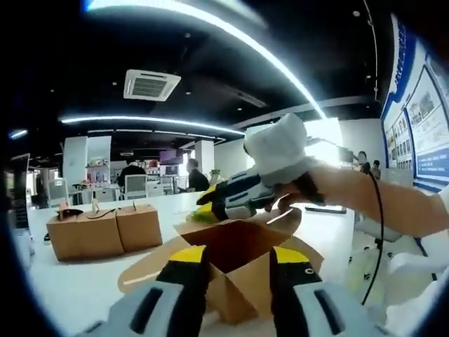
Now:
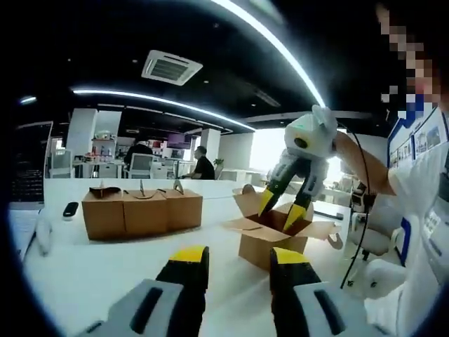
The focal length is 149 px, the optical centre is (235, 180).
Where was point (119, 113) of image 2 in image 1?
[109, 137]
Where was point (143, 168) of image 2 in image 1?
[138, 189]
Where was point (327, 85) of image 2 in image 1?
[312, 76]
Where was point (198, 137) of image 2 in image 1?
[193, 151]
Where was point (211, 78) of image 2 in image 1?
[192, 89]
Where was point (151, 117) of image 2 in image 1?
[142, 137]
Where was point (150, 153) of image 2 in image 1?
[143, 173]
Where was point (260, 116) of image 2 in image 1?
[249, 119]
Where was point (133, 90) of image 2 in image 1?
[119, 113]
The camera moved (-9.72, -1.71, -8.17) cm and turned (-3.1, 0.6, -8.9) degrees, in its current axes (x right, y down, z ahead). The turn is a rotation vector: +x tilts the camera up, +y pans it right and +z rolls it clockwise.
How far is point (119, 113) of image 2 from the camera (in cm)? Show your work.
Same point in image 1: (109, 137)
Lens distortion: too large to triangulate
Estimated depth ≈ 278.1 cm
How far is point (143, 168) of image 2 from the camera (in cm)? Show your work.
Same point in image 1: (138, 189)
Lens distortion: too large to triangulate
Estimated depth ≈ 235.9 cm
